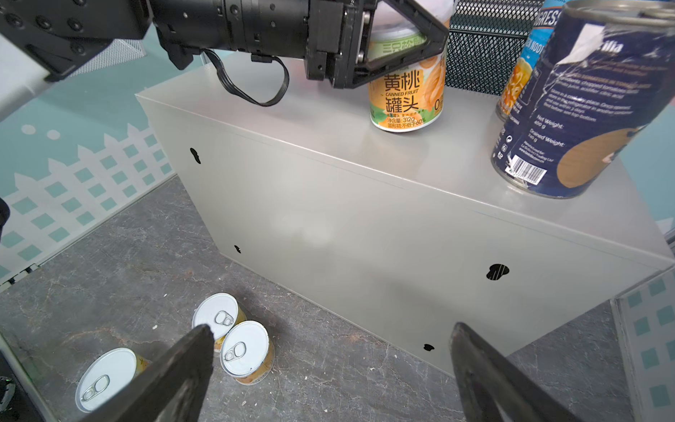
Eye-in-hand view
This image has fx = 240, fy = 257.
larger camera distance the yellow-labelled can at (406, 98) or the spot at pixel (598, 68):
the yellow-labelled can at (406, 98)
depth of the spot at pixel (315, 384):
41 centimetres
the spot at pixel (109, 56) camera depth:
47 centimetres
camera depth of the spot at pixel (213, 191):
38 centimetres
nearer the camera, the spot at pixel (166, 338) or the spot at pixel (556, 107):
the spot at pixel (556, 107)
